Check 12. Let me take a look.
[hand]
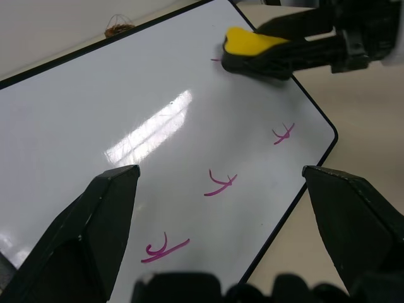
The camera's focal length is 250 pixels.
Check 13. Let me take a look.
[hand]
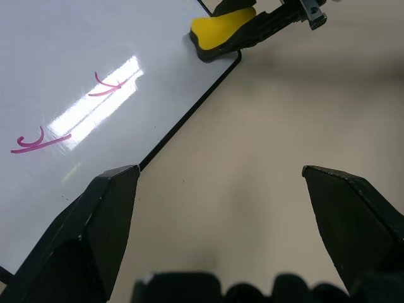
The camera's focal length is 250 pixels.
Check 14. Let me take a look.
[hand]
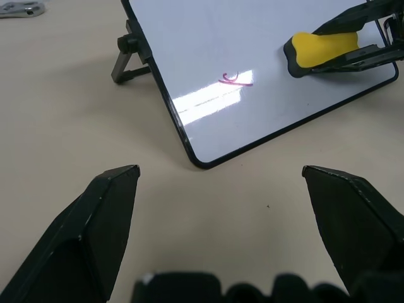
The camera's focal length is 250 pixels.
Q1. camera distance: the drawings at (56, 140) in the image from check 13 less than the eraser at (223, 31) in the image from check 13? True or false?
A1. True

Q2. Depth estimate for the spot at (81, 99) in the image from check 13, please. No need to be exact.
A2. 173 millimetres

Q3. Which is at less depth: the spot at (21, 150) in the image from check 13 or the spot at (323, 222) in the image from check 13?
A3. The spot at (323, 222) in the image from check 13

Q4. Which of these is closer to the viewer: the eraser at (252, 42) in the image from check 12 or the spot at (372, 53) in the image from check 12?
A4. The spot at (372, 53) in the image from check 12

